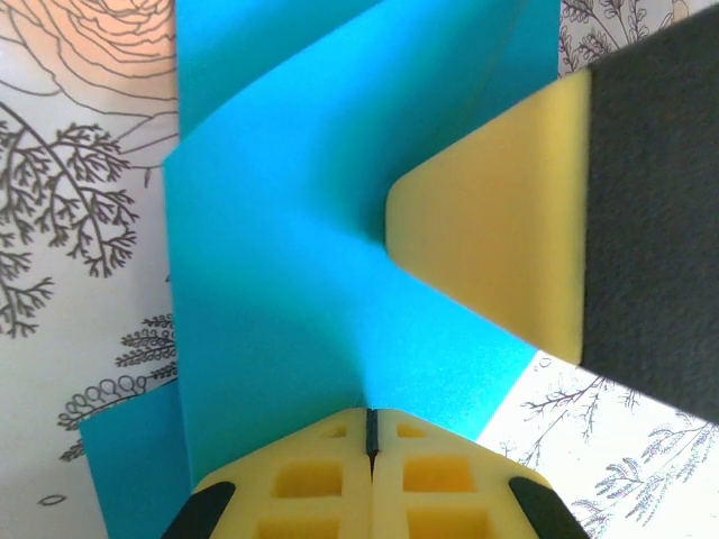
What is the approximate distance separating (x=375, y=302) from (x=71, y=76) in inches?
2.57

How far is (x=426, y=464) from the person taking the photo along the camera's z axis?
7.1 centimetres

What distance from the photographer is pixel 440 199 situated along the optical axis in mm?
69

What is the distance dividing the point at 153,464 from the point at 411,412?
5.4cm

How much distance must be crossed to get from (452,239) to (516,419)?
0.076 metres

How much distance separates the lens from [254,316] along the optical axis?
0.081 metres

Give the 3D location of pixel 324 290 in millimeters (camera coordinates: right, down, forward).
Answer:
(-8, 4, 87)

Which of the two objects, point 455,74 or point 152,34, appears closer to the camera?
point 152,34

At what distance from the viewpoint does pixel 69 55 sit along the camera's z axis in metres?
0.064

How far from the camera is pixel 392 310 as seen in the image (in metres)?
0.096

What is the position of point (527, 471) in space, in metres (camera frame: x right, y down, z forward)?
(0.025, 0.030, 0.065)

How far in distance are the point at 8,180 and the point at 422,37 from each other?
0.080 meters

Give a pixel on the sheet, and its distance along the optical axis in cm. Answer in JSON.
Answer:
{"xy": [282, 282], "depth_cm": 8.3}

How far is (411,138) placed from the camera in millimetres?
94

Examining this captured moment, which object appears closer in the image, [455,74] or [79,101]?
[79,101]

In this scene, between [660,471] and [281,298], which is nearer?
[281,298]

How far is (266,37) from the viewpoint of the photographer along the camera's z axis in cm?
7.8

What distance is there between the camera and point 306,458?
0.231ft
